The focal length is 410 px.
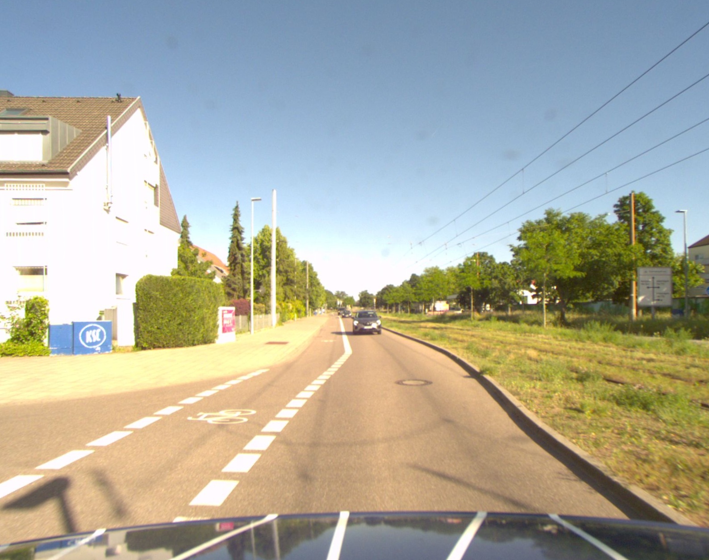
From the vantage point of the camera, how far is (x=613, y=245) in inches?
1290

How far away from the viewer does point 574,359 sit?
13907 millimetres

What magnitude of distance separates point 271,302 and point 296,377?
3258 centimetres

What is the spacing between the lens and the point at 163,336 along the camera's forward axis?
14.2 meters

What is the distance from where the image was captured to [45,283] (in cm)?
1646

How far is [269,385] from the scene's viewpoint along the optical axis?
355 inches

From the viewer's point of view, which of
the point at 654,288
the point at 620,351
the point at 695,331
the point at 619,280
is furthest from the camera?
the point at 619,280

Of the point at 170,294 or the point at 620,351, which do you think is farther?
the point at 620,351

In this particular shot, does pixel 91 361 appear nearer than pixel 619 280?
Yes

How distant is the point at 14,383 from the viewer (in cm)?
895

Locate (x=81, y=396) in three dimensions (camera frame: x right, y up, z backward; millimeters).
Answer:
(-5625, -2392, -8036)

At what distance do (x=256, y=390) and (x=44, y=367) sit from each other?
705 cm

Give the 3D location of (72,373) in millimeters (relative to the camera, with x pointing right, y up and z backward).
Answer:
(-7455, -2468, -10365)

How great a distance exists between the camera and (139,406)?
7138 mm

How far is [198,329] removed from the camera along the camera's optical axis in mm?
15668

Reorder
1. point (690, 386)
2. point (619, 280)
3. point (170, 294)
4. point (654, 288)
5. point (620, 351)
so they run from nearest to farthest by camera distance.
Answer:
point (690, 386) → point (170, 294) → point (620, 351) → point (654, 288) → point (619, 280)

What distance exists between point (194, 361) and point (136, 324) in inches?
127

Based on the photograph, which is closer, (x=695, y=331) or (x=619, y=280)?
(x=695, y=331)

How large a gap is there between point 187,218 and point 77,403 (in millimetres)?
35314

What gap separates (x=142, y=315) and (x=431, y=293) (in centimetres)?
3877

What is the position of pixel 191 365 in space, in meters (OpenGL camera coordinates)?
(-4.95, -2.60, -12.00)

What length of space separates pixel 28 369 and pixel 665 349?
20604 mm

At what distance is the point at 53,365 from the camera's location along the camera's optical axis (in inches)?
447
